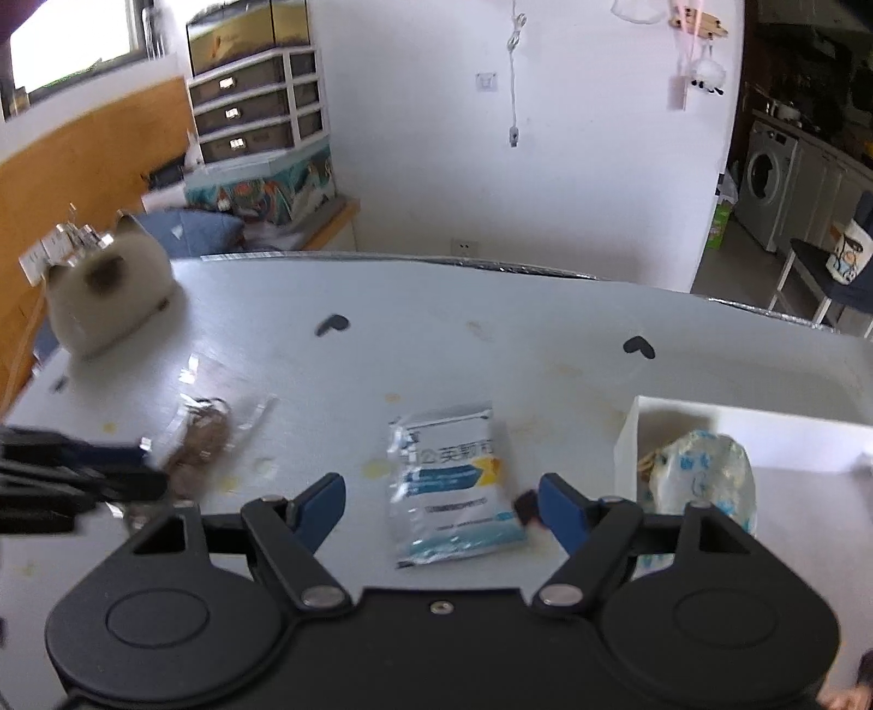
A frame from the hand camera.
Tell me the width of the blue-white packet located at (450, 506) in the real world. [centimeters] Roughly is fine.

Approximately 7 centimeters

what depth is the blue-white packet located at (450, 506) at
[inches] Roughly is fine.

Approximately 8 inches

